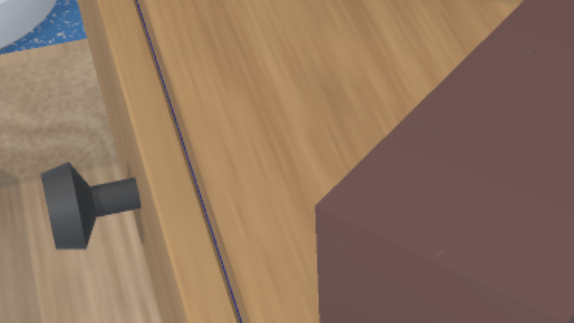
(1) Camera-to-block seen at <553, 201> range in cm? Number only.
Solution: 25.8
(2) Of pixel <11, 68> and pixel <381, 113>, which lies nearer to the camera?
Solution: pixel <381, 113>
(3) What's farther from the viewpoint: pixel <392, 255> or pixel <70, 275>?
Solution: pixel <70, 275>
